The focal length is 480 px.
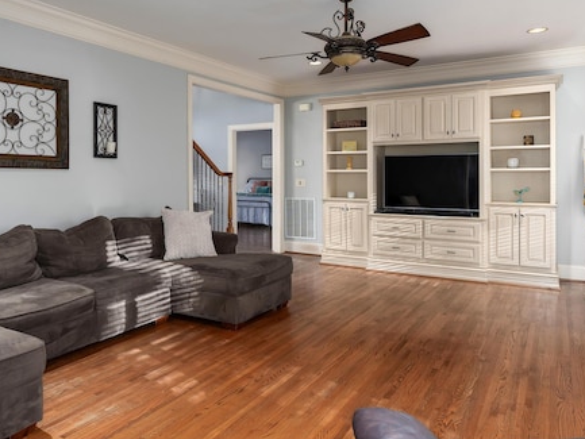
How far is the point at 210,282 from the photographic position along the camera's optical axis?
4.03 meters

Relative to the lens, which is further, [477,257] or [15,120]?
[477,257]

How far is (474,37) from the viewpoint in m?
4.99

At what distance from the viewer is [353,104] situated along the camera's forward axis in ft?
21.9

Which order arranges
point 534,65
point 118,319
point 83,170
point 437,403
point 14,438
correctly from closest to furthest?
point 14,438
point 437,403
point 118,319
point 83,170
point 534,65

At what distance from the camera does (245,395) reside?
2.81m

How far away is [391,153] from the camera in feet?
22.3

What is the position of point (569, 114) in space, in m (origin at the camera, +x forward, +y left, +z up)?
(5.66, -3.16, 1.21)

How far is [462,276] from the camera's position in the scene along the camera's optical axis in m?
5.97

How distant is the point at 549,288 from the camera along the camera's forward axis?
18.1 feet

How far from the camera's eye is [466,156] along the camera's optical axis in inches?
236

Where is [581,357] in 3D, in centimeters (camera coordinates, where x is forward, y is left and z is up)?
(347, -198, -94)

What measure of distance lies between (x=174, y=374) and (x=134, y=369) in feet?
0.96

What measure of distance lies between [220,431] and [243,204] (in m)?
8.87

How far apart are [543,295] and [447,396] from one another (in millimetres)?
2958

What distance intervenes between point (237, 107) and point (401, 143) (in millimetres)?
4285

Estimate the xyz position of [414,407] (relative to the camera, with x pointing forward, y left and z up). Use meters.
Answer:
(2.72, -0.66, -1.02)

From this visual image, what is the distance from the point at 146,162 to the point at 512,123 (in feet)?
14.5

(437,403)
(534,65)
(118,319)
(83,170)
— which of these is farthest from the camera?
(534,65)

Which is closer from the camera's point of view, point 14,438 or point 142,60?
point 14,438

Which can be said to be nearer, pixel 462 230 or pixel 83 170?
pixel 83 170

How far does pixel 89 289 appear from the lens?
11.1 ft

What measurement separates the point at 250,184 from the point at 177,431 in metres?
10.1
